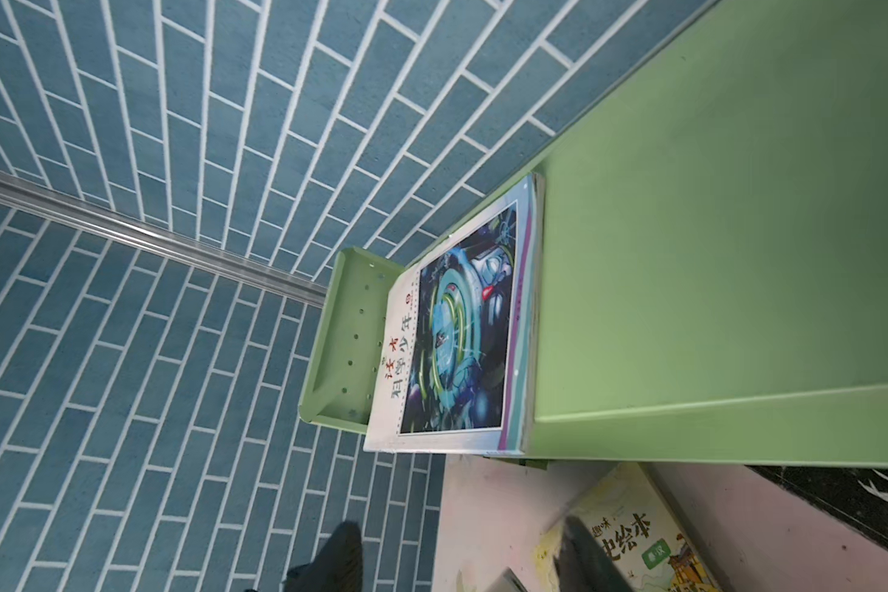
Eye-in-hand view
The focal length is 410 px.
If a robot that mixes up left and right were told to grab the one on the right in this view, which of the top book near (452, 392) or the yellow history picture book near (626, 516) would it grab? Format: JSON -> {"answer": "the top book"}
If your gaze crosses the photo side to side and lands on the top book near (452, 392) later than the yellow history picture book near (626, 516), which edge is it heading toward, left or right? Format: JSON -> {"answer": "left"}
